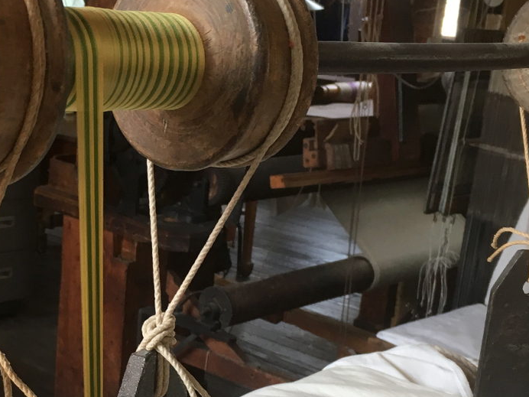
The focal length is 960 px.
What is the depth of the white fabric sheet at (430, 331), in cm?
220.9
